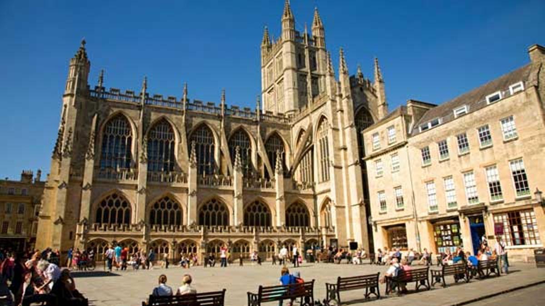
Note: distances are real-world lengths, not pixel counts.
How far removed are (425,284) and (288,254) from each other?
70.9 ft

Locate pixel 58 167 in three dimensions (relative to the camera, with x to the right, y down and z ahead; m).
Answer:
(-17.86, 1.25, 31.78)

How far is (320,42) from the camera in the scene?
194ft

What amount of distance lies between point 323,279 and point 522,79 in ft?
54.8

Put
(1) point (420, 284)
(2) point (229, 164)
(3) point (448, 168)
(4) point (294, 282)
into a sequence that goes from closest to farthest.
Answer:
(4) point (294, 282)
(1) point (420, 284)
(3) point (448, 168)
(2) point (229, 164)

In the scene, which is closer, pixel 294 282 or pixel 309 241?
pixel 294 282

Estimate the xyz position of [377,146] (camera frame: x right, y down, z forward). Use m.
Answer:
(8.75, -0.53, 31.66)

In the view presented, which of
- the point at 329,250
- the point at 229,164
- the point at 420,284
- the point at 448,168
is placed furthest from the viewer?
the point at 229,164

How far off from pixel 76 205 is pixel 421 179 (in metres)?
26.9

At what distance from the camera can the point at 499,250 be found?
1633cm

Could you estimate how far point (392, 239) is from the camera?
29.9m

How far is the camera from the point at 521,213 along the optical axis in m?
20.5

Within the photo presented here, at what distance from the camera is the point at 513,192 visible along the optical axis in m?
20.8

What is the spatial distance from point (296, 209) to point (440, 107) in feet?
58.2

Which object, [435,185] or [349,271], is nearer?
[349,271]

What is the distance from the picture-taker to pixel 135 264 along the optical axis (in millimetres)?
25406

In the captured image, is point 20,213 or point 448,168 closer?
point 448,168

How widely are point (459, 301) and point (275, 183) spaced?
94.8 feet

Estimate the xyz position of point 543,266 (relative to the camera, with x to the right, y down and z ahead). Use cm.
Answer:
(1196, 503, 1678)

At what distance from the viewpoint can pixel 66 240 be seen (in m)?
29.7

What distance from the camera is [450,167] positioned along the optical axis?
24.6m

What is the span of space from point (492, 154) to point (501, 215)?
348 cm

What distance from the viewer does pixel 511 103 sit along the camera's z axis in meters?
21.4
